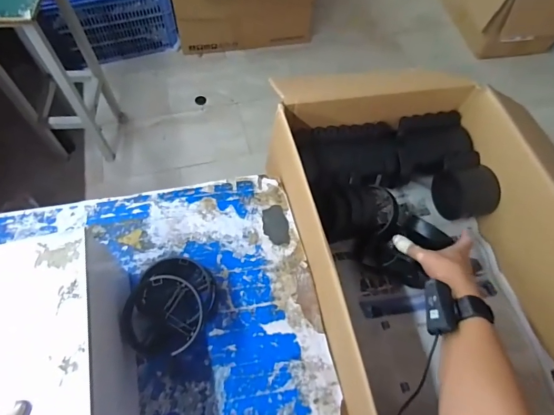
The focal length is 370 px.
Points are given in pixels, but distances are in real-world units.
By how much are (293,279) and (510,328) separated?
0.41 metres

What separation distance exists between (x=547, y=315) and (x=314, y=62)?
4.992 feet

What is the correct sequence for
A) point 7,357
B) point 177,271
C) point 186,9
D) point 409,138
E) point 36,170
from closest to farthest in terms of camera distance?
point 7,357, point 177,271, point 409,138, point 36,170, point 186,9

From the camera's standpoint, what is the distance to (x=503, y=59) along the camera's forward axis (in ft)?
6.28

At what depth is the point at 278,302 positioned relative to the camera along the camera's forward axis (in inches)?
21.75

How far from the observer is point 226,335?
20.71 inches

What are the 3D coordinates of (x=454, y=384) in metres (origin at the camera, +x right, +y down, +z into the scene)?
(0.205, 0.204, 0.428)

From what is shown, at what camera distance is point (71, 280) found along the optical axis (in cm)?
39.6

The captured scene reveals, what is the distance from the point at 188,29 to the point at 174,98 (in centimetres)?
34.8

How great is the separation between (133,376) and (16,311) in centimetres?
17.1

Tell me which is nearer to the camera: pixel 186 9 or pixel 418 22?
pixel 186 9

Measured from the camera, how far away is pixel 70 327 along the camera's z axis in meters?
0.37

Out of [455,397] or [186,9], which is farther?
[186,9]

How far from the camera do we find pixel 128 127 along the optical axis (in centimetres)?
160.5

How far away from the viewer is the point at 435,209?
764 mm

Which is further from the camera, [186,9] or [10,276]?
[186,9]

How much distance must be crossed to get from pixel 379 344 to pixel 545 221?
0.32 meters

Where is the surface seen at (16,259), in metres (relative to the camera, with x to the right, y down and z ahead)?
(-0.283, 0.057, 0.404)

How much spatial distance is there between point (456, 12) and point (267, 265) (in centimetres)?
202.4

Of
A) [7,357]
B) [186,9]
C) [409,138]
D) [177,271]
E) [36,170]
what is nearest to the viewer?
[7,357]

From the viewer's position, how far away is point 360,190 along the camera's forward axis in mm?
677

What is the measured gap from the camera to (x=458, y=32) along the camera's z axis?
194.3 centimetres

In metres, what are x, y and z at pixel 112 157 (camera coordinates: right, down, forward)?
(-0.676, -0.205, 1.533)
